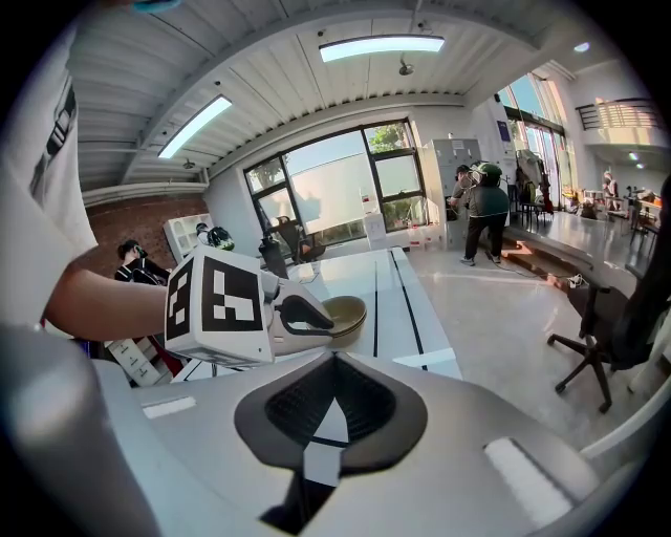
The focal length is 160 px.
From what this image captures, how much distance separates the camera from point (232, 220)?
10.225 feet

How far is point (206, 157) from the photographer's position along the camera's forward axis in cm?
217.2

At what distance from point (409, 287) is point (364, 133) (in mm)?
3432

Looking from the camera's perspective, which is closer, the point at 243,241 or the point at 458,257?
the point at 458,257

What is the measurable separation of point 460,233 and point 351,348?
3059 mm

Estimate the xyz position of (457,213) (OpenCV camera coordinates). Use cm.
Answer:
(207.1, -99.2, 219.4)

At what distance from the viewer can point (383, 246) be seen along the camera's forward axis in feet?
8.748

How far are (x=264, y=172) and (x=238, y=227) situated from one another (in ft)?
4.365

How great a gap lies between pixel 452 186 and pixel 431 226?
773 mm

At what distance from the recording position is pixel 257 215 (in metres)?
3.324

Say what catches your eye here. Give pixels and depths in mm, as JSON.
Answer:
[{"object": "bowl", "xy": [343, 317], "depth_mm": 337}]

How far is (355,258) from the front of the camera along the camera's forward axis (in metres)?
0.761

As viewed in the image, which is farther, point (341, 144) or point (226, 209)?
point (226, 209)

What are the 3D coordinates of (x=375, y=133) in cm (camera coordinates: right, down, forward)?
(80.5, -270.2, 246.6)

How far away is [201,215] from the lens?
2.722 m

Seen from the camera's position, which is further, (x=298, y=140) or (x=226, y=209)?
(x=226, y=209)

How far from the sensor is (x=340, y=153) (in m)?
2.698

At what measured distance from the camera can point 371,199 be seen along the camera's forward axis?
2.451m
